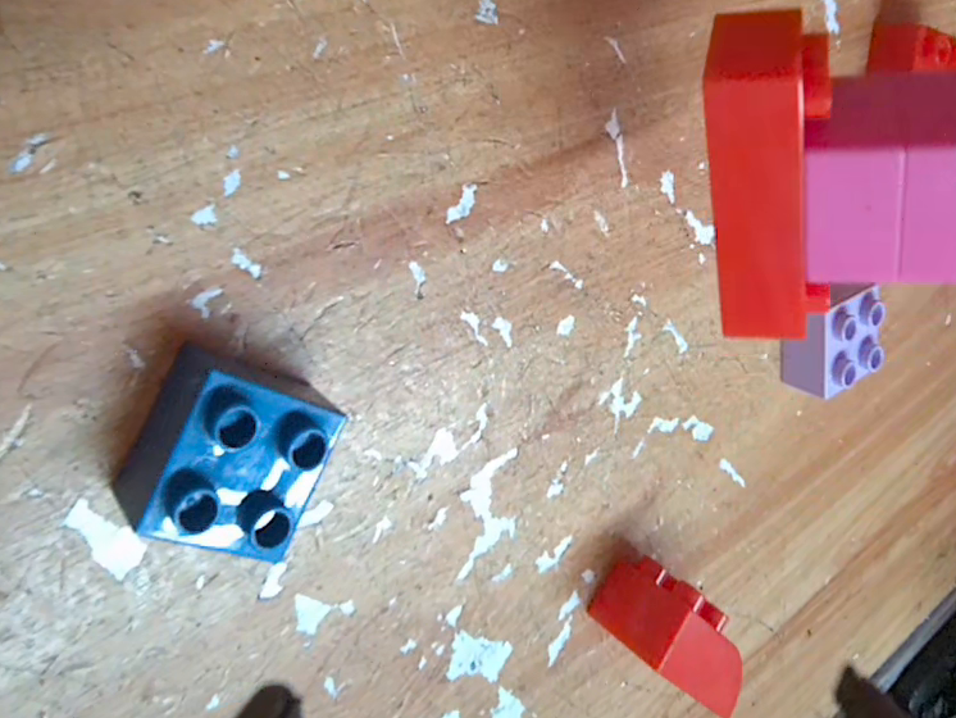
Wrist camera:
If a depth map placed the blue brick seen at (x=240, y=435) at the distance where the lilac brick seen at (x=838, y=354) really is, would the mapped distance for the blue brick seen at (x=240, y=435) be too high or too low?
too high

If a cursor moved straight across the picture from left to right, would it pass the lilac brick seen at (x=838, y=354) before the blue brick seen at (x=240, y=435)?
no

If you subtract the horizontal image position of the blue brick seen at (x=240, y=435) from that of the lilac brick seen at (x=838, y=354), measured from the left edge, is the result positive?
yes

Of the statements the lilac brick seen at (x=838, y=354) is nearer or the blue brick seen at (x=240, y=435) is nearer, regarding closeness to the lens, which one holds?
the blue brick is nearer

